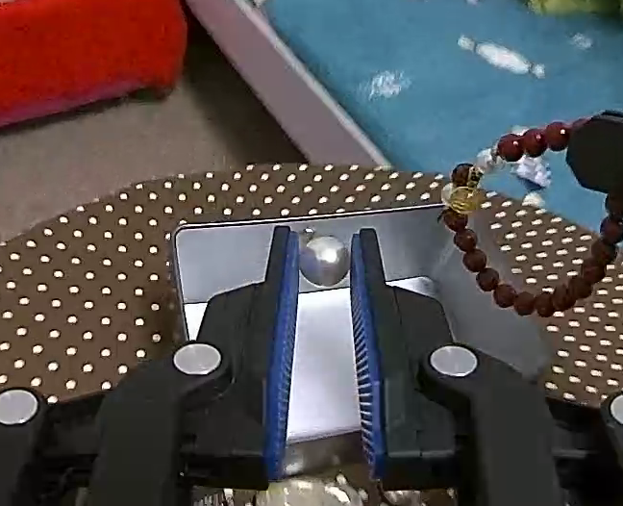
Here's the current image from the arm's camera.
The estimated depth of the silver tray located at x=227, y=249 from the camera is 24cm.
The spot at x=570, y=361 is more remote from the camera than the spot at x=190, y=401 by 24cm.
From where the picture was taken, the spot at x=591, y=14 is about 121cm away.
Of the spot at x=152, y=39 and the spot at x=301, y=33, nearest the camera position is the spot at x=301, y=33.
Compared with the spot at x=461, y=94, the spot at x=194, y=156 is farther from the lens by 37cm.
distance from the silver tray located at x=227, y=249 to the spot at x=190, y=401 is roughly 17cm
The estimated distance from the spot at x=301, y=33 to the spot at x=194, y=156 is 46cm.
